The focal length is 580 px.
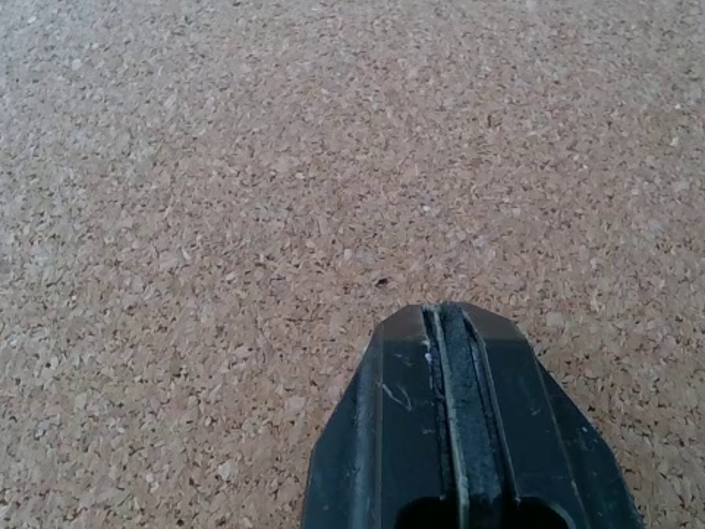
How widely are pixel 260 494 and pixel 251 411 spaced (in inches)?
0.59

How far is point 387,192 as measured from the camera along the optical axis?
132mm

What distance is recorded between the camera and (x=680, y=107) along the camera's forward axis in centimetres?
14.0

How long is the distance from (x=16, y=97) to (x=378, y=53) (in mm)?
98

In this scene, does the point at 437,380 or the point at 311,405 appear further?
the point at 311,405

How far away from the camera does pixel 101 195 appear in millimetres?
137

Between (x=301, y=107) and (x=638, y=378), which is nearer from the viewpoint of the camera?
(x=638, y=378)

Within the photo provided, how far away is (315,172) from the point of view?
136 millimetres

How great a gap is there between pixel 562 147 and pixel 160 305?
3.83 inches

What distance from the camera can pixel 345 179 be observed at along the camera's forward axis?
0.135 m

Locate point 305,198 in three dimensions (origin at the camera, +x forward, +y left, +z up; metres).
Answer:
(0.132, 0.010, 0.015)

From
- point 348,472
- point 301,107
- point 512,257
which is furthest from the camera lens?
point 301,107

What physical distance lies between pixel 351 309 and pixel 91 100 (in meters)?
0.096

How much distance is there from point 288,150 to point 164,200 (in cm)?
3.1

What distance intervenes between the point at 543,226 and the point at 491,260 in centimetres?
1.5

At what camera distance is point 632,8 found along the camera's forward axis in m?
0.163

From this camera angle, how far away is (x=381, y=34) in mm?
164

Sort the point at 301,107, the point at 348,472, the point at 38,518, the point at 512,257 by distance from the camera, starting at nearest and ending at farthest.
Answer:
the point at 348,472 → the point at 38,518 → the point at 512,257 → the point at 301,107

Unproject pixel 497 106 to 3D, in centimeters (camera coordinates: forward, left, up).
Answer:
(14.5, -3.7, 4.0)

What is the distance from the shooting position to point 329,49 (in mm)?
162

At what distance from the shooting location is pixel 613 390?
10.2 centimetres

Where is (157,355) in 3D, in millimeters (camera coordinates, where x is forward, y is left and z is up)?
(113, 38, -18)

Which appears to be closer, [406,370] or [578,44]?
[406,370]
